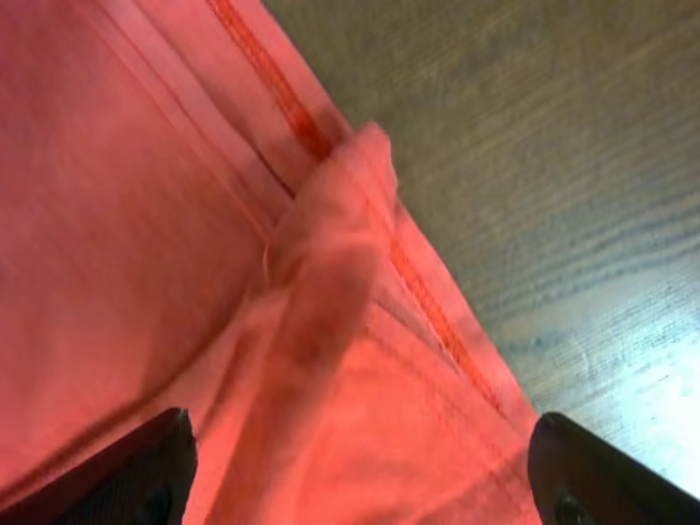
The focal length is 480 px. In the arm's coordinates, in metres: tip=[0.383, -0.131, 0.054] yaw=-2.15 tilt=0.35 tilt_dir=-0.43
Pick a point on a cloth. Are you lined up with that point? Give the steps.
Cloth: pixel (60, 337)
Where the gripper would land: (373, 349)
Error right in the picture: about -0.113 m
Error up in the picture: about 0.000 m
Picture right, in the arm's axes = (cos(yaw), sin(yaw)) = (cos(-2.15), sin(-2.15)) = (-0.547, -0.837)
Picture up, in the arm's axes = (-sin(yaw), cos(yaw)) = (0.837, -0.547)
Move = error right * picture right + error up * picture up = -0.113 * (-0.547, -0.837) + 0.000 * (0.837, -0.547) = (0.062, 0.095) m
Goal = tip + move = (0.383, -0.131) + (0.062, 0.095) = (0.445, -0.036) m
Length of the move = sqrt(0.062^2 + 0.095^2) = 0.113 m
Lined up (within 0.02 m)? 0.113 >= 0.02, so no
